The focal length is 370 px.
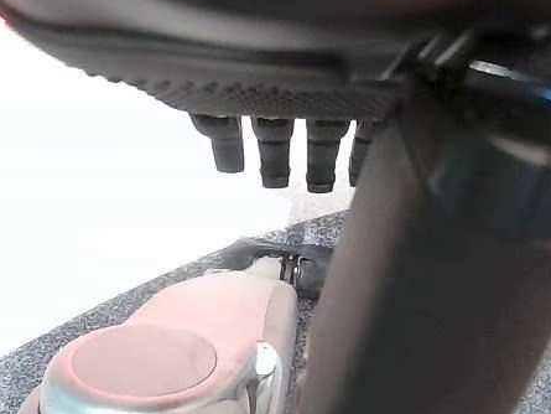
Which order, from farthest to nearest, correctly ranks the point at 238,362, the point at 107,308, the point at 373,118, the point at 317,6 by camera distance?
1. the point at 107,308
2. the point at 238,362
3. the point at 373,118
4. the point at 317,6

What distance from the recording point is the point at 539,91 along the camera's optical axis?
0.069m

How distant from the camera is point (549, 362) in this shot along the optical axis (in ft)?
1.605

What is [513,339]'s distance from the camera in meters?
0.075

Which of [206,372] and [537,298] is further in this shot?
[206,372]

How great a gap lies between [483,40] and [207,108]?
0.062 metres

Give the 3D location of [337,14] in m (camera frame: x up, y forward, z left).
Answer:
(0.032, 0.062, -0.010)

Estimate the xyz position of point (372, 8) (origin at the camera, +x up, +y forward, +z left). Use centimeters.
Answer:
(3.2, 6.1, -1.6)

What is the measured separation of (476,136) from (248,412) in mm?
145

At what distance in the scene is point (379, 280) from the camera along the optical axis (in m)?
0.084

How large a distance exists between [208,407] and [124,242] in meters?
0.423

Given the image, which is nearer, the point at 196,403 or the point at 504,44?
the point at 504,44

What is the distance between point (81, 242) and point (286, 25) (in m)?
0.534

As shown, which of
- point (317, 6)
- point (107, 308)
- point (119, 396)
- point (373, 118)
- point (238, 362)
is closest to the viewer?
point (317, 6)

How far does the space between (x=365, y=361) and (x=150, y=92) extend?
0.081 meters

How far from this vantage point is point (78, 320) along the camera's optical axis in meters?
0.508

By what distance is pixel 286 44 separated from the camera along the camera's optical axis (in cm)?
6.9

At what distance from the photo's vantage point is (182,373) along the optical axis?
5.94 inches

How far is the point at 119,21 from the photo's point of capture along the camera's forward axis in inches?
2.58

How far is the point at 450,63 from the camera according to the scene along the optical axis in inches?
2.78

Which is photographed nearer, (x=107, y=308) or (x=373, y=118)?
(x=373, y=118)

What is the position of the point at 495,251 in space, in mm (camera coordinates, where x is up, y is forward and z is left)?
(-8, 70, -42)

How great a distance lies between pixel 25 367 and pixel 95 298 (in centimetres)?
12.5
